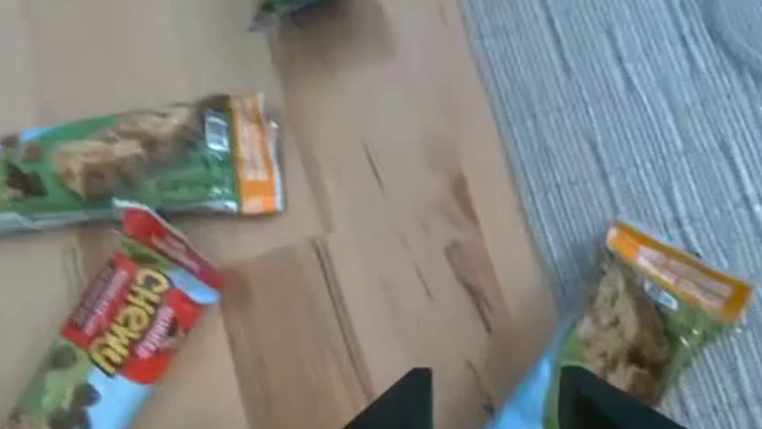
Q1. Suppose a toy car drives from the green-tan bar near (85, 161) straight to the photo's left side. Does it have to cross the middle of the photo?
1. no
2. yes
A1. 1. no

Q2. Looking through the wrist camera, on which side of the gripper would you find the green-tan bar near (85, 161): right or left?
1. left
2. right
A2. 1. left

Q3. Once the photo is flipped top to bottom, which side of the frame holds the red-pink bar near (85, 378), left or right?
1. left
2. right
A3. 1. left

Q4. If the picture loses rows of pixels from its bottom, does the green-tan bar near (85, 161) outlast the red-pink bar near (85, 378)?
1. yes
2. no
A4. 1. yes

